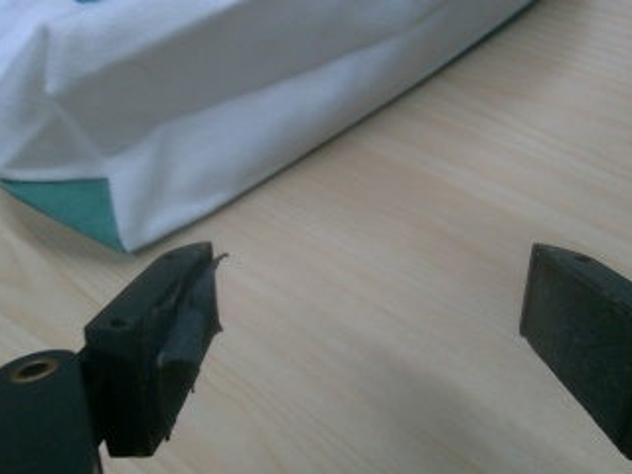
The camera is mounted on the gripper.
Judging by eye, pixel x=478, y=113 is 8.0 inches from the camera.
Of pixel x=326, y=105 and pixel x=344, y=346, the camera is farther from pixel x=326, y=105.
The depth of pixel x=514, y=131 is 7.7 inches.
From where the picture was taken, pixel x=99, y=263 is about 6.9 inches away.
The range from the camera to pixel x=397, y=212 is 6.9 inches.
The estimated depth of pixel x=2, y=277 from the camera is 6.9 inches.
